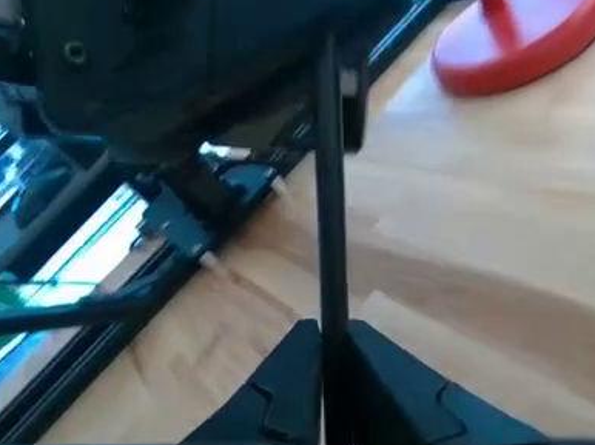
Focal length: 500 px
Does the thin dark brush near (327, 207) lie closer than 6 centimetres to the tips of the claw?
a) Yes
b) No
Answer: a
